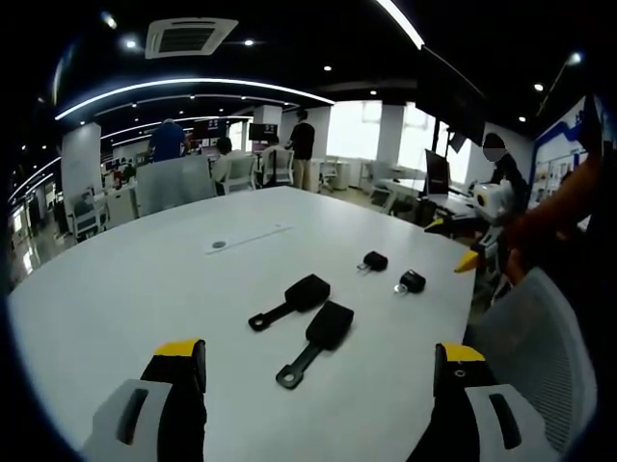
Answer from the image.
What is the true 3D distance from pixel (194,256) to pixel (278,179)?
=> 2.559 metres
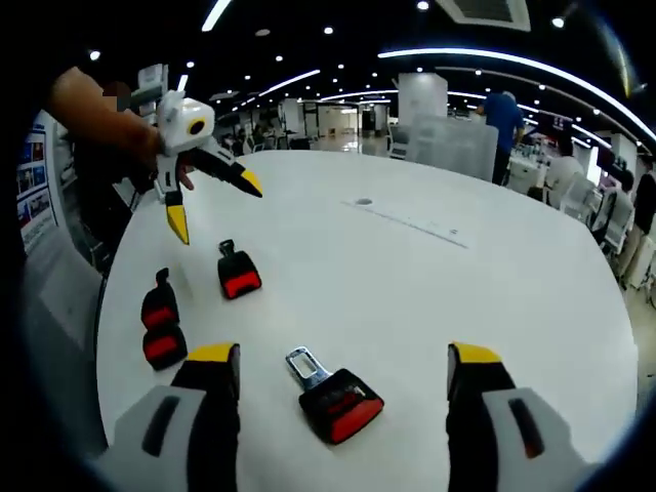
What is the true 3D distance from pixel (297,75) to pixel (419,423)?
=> 6.855 metres
